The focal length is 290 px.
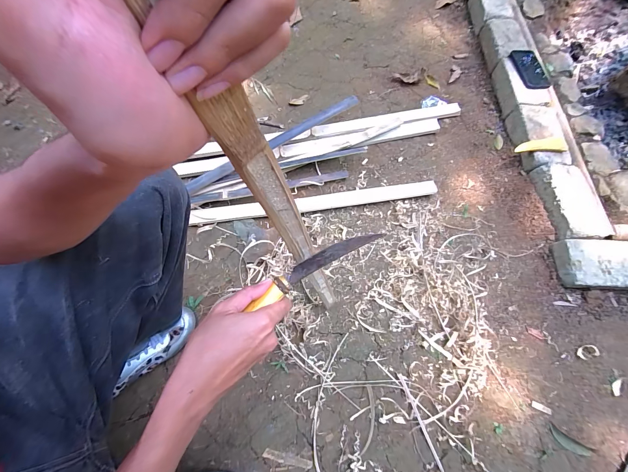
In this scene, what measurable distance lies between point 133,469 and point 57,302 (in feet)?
0.607

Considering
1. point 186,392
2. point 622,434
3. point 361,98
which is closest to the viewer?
point 186,392

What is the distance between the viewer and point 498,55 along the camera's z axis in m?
0.963

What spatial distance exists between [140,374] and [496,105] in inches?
47.95

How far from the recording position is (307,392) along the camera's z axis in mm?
564

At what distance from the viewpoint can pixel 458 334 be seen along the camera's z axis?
0.612 meters

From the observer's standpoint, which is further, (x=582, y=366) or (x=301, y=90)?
(x=301, y=90)

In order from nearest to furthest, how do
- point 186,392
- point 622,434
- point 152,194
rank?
point 186,392
point 152,194
point 622,434

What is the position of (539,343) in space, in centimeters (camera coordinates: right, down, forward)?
(49.2, 23.3, 62.8)

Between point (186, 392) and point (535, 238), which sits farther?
point (535, 238)

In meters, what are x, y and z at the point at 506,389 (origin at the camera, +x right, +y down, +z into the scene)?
(0.393, 0.314, 0.589)

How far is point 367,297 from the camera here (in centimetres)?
63.2

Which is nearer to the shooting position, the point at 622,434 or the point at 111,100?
the point at 111,100

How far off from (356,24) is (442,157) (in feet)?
2.203

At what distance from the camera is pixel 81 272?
29.1 centimetres

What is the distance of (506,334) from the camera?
63.0 cm

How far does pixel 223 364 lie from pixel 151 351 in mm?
368

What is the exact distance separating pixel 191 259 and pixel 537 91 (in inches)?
43.56

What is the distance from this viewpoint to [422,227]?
722 mm

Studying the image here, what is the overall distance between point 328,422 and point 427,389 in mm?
205

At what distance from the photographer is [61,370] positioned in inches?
12.85

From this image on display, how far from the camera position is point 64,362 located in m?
0.324

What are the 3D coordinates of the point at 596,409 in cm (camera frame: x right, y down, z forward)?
(57.3, 35.2, 58.5)
